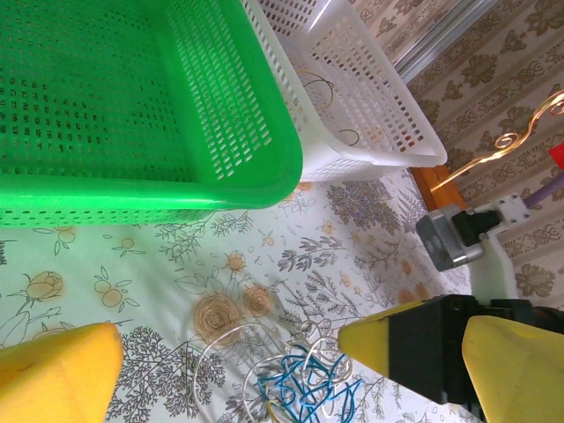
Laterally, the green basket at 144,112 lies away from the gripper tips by 13.4cm to the left.
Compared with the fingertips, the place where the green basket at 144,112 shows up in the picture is higher.
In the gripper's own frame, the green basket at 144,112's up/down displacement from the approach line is 1.6cm up.
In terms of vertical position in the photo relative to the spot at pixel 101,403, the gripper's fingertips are further up.
